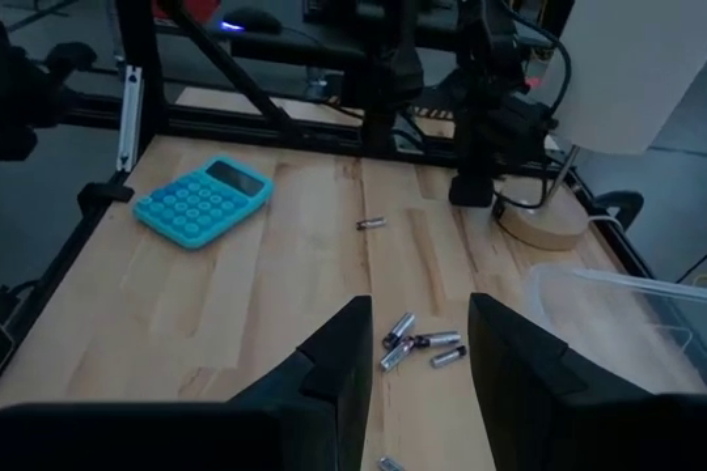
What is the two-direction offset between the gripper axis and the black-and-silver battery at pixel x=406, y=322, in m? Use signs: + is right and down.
0.027, 0.197
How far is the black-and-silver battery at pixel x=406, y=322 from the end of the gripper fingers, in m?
0.369
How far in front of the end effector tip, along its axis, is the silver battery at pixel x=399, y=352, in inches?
10.8
